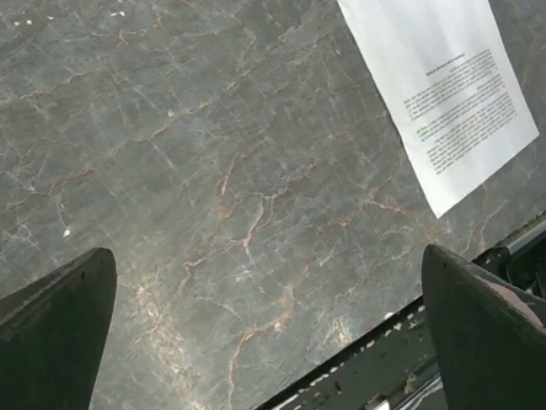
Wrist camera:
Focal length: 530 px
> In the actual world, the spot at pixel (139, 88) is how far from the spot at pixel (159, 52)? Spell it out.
Three centimetres.
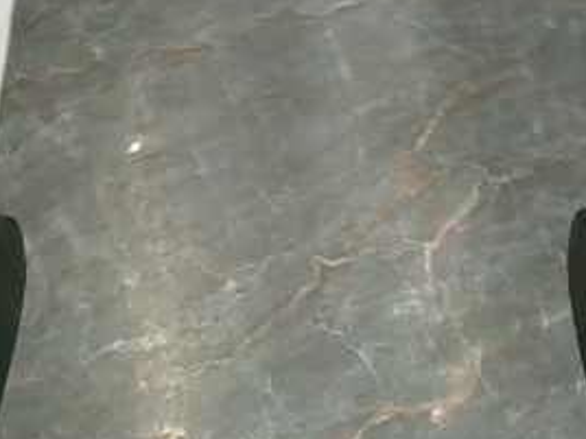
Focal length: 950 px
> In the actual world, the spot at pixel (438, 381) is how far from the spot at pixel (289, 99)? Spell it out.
Thirteen centimetres.
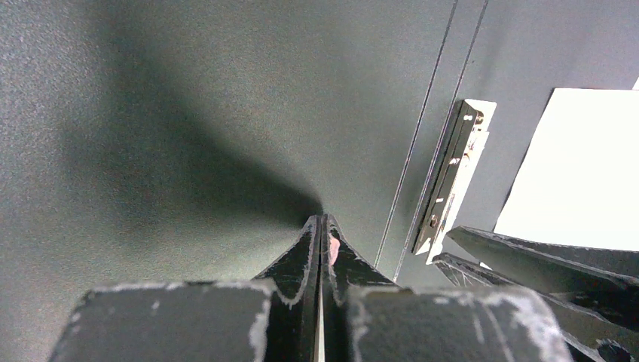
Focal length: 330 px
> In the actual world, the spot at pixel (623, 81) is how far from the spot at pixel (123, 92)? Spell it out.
Thirty-six centimetres.
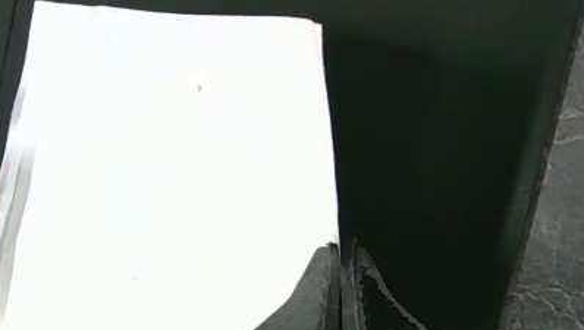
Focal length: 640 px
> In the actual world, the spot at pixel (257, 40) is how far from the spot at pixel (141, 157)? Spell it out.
Six centimetres.
